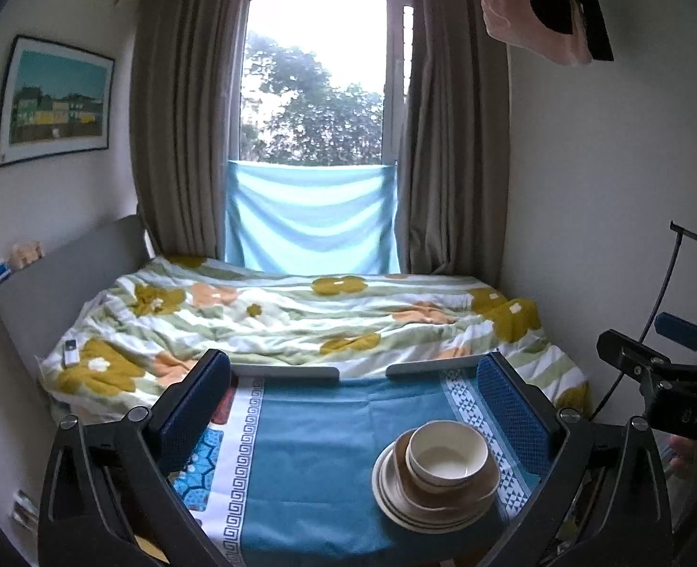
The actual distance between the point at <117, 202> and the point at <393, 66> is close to 1.73 meters.
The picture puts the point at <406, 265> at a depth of 1.62 meters.
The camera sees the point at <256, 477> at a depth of 0.38 meters.
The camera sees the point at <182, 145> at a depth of 1.31 meters.
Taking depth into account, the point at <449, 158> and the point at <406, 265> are 0.64 meters apart.
